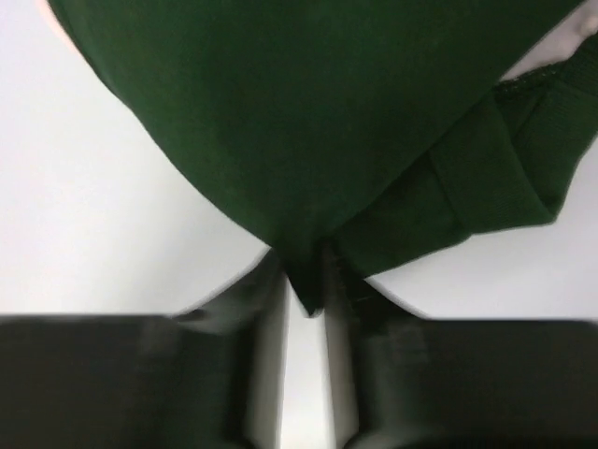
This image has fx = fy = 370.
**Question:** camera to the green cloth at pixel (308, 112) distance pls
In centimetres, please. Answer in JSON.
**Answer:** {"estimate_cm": 12.2}

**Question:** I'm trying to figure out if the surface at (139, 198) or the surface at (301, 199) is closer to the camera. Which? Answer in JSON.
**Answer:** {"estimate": "surface at (301, 199)"}

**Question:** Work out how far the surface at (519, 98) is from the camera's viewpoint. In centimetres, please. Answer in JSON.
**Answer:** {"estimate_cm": 12.4}

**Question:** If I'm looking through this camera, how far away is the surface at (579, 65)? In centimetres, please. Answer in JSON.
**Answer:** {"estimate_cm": 11.5}

